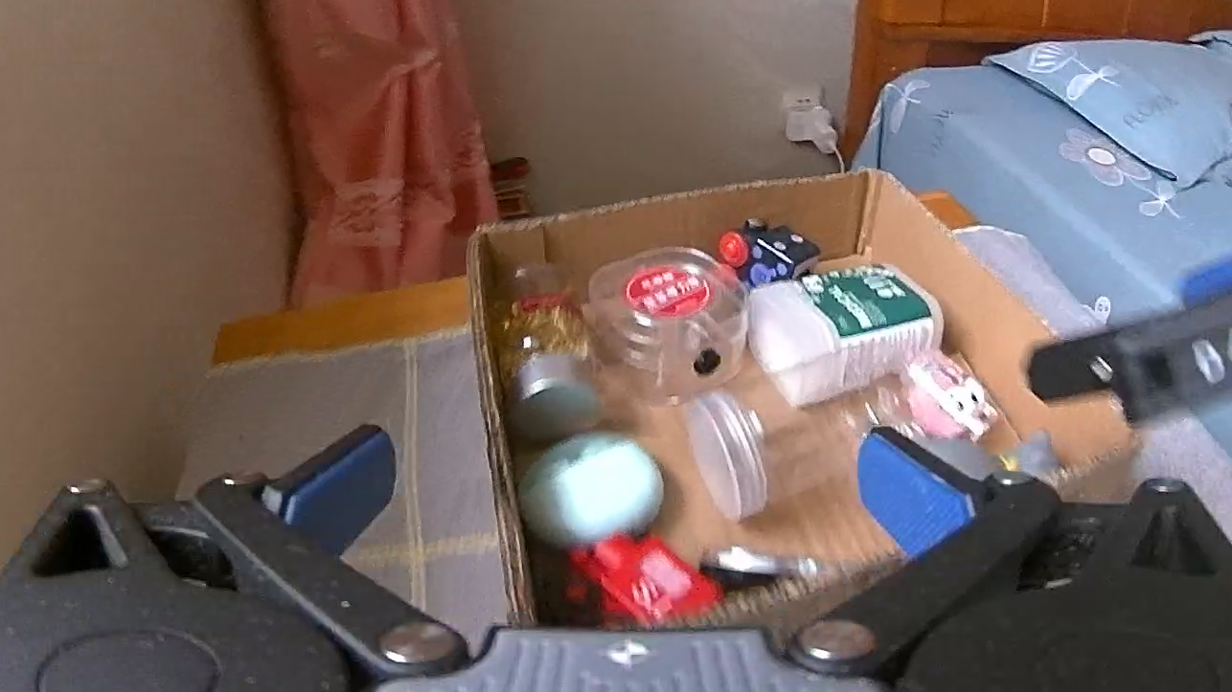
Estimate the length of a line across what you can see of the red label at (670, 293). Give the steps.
Actual size: about 4.3 cm
Edges: (625, 293), (711, 293)
Size in the image = 711 - 625 = 86 px
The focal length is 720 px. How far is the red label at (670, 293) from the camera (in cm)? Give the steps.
Distance = focal length * actual size / size in the image = 720 * 4.3 / 86 = 36.0 cm
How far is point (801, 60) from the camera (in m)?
1.256
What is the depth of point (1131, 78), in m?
0.890
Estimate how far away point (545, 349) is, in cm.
32.6
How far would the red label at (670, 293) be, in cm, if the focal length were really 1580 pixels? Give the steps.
Distance = focal length * actual size / size in the image = 1580 * 4.3 / 86 = 79.0 cm
